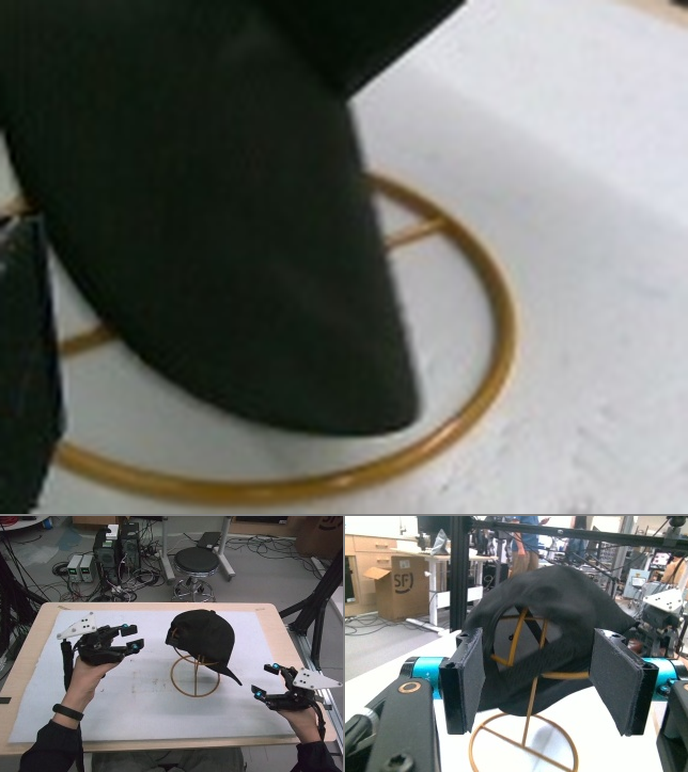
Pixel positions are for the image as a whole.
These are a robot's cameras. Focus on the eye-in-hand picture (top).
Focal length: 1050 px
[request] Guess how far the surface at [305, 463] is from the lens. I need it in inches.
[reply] It's about 10 inches away.
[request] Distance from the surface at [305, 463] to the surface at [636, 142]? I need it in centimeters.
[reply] Straight line: 22 centimeters.
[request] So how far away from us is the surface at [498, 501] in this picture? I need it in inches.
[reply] Looks like 10 inches.
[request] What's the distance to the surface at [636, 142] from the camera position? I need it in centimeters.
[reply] Close to 40 centimeters.
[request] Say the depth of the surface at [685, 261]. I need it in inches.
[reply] I'd estimate 13 inches.
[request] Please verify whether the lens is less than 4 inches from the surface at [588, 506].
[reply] no
